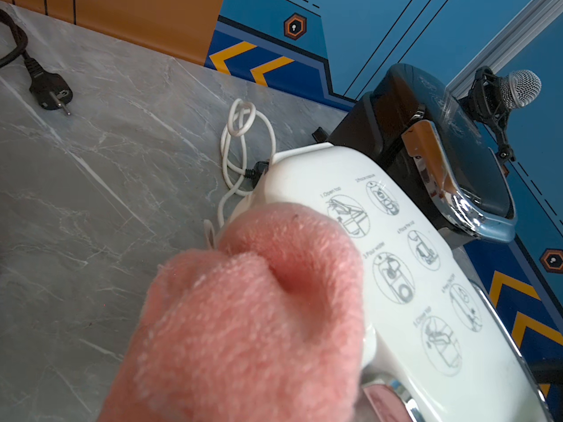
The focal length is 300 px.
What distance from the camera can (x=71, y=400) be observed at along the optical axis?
0.247 metres

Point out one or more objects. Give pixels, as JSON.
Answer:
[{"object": "pink cloth", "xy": [250, 331]}]

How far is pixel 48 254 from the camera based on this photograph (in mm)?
288

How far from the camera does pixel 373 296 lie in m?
0.121

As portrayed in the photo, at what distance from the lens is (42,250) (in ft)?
0.943

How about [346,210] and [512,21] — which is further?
[512,21]

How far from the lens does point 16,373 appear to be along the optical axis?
24.1 cm

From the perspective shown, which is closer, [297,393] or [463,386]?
[297,393]

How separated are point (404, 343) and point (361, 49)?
626mm

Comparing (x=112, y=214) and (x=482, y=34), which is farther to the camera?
(x=482, y=34)

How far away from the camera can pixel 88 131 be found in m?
0.369

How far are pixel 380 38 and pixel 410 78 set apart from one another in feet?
1.185

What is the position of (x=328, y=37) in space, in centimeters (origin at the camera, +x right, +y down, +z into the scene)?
(9.3, -32.0, 57.6)

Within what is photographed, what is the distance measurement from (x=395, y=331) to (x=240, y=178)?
347 mm

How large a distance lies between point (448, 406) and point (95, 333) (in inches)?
11.15

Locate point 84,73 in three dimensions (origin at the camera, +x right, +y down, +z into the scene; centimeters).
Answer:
(-26.9, -17.7, 41.2)

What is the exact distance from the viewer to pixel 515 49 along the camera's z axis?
63.2cm

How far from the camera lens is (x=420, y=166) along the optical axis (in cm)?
26.3
